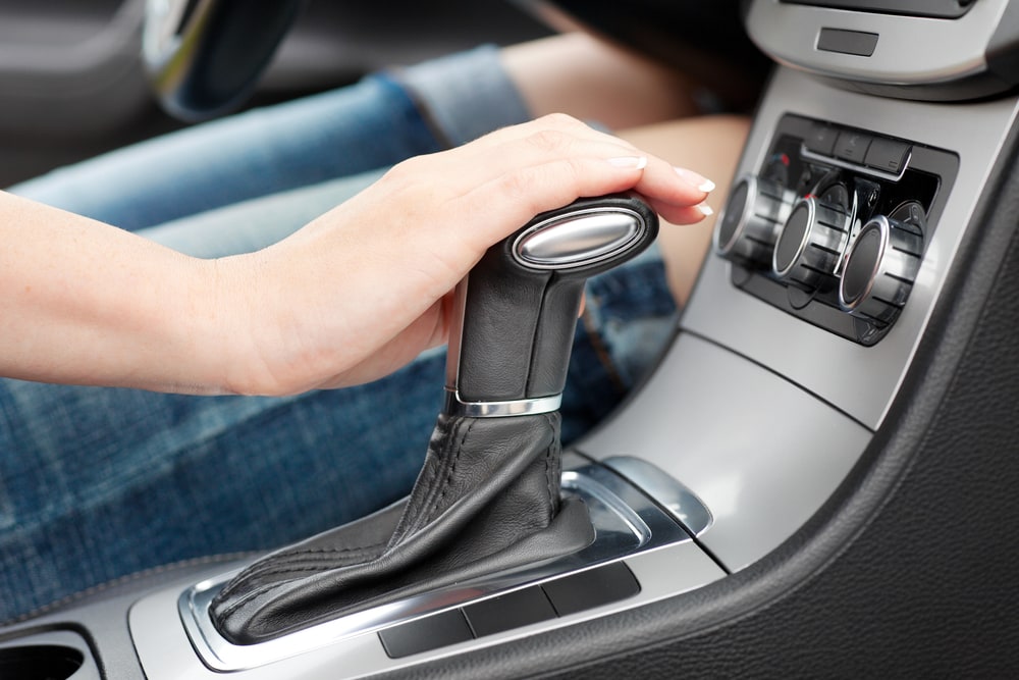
Seen from the camera, the shift gate surround at (613, 543) lies at a depth of 62.4 centimetres.
The z-distance from the camera to the console button panel at (835, 224) is 63.7 centimetres.
The shift gate surround at (613, 543) and the console button panel at (835, 224) sit about 15.6 centimetres from each other.
The distance between the camera and the gear shift lever at (469, 442) comes out to 61.1 centimetres.
Pixel (881, 14) sits 62.9 centimetres from the camera.
The camera depth at pixel (450, 230) is 57.9 centimetres.
From the viewpoint of this photo, pixel (30, 306) is 57.6 centimetres away.
From the viewpoint of this photo, pixel (247, 336) is 59.5 centimetres away.
